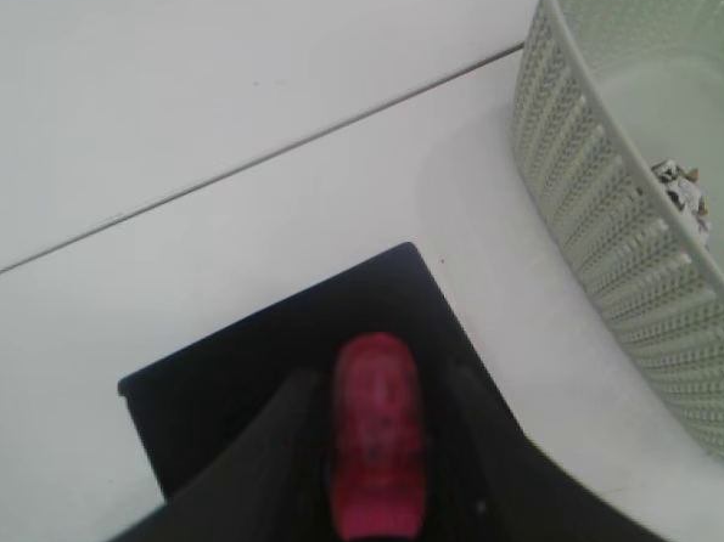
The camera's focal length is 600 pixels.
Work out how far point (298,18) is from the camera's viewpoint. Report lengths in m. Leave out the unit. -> 0.282
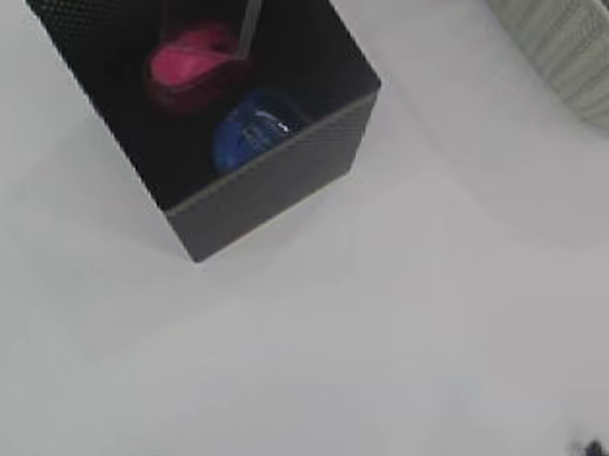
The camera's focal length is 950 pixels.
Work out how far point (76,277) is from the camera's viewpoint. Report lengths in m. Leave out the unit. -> 0.359
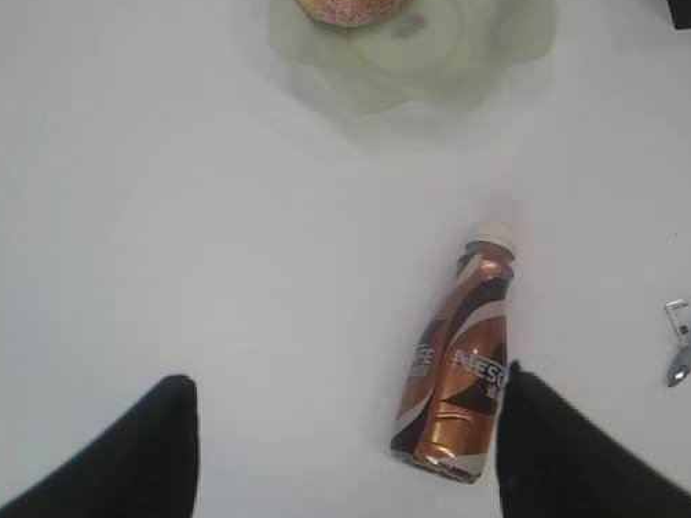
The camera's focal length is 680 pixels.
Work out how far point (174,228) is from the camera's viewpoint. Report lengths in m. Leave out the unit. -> 0.490
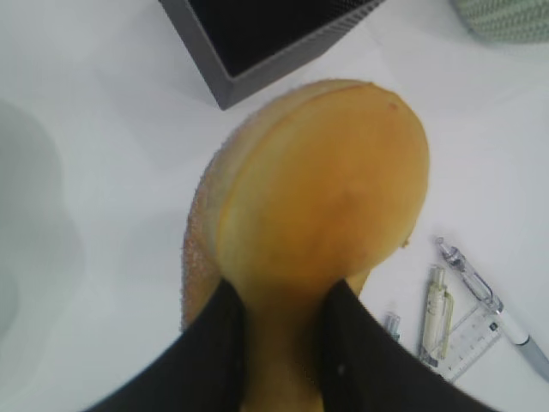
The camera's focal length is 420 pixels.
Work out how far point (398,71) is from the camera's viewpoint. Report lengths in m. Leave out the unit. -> 0.267
